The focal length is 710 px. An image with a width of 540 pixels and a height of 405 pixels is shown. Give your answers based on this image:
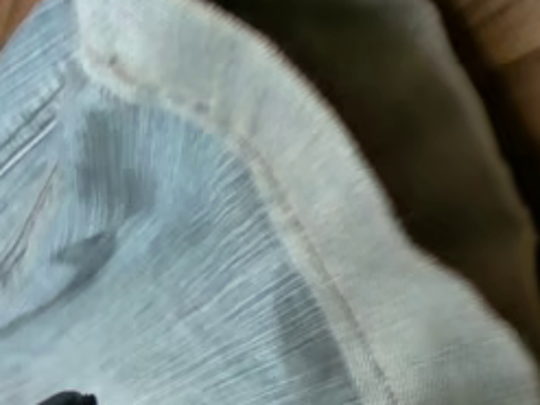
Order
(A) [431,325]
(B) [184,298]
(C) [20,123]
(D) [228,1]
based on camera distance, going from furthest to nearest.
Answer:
(C) [20,123] → (B) [184,298] → (D) [228,1] → (A) [431,325]

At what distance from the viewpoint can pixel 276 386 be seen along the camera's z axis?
0.136 m

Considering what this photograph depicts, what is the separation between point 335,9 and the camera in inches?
4.01

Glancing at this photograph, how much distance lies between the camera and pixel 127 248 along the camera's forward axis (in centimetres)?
16.4

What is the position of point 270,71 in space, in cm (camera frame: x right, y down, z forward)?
(0.0, -1.6, 8.7)

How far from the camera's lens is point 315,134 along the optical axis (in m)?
0.087

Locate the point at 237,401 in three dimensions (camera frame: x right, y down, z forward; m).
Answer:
(-0.006, 0.040, 0.149)

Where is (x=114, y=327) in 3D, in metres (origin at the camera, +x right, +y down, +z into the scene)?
(-0.036, 0.030, 0.183)

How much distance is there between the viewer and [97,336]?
0.192 metres

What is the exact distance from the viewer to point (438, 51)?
95 mm

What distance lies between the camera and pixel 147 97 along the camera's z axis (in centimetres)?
10.3

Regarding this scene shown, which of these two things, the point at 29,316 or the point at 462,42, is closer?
the point at 462,42

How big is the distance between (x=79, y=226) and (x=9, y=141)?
0.188 feet

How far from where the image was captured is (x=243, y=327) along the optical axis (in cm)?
13.8

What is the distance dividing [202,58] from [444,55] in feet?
0.106

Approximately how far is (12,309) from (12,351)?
18 mm

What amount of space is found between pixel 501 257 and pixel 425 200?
0.013 meters

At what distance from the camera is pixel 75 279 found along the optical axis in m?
0.190

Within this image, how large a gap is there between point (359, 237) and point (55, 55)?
0.118 metres

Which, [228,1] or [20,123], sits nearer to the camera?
[228,1]

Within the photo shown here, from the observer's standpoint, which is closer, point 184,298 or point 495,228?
point 495,228

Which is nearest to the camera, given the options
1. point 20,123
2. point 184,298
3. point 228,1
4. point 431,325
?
point 431,325
